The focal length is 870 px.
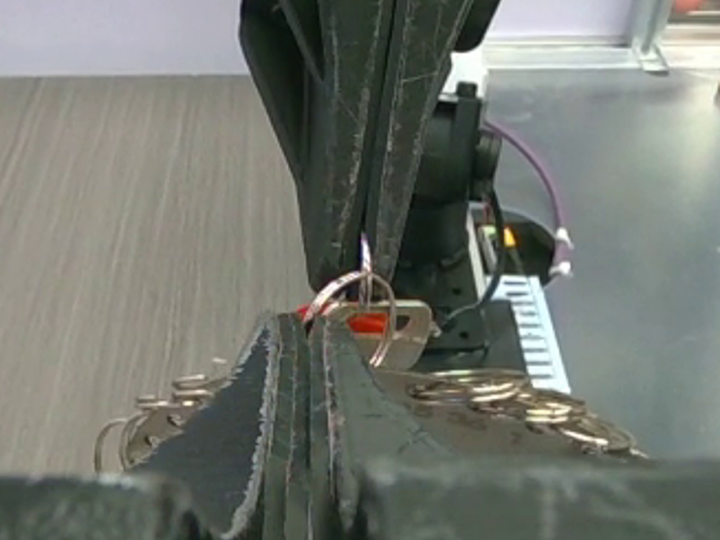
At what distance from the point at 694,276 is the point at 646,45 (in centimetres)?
31.8

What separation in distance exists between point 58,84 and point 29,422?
15.22 inches

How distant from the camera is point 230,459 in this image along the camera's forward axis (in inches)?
3.33

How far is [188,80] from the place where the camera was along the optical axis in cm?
80.4

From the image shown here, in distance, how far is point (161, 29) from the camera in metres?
0.813

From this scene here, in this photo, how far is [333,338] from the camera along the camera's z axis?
130 millimetres

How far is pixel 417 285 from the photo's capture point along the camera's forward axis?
1.983 feet

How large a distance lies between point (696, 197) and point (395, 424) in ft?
2.161

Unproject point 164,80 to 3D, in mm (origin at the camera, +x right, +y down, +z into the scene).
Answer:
(-186, -179, 803)

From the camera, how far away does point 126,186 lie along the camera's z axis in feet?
2.258

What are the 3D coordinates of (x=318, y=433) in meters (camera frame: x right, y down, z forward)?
(-0.005, 0.017, 0.094)

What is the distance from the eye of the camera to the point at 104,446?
1.690 ft

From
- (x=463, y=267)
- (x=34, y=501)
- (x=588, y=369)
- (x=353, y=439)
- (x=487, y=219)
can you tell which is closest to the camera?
(x=34, y=501)

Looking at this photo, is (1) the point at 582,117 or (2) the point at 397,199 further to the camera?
(1) the point at 582,117

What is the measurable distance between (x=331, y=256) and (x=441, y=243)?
1.462ft

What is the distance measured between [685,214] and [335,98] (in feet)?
1.923

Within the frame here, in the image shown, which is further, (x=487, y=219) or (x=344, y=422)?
(x=487, y=219)

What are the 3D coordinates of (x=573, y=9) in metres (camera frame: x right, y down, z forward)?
(0.209, -0.255, 0.843)

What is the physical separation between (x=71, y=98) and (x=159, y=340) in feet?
1.042

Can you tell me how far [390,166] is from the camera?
6.08 inches

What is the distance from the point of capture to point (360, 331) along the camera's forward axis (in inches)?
6.40

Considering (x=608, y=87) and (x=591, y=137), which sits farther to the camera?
(x=608, y=87)

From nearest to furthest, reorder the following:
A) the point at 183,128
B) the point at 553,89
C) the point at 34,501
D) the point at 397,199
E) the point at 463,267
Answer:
the point at 34,501 < the point at 397,199 < the point at 463,267 < the point at 183,128 < the point at 553,89
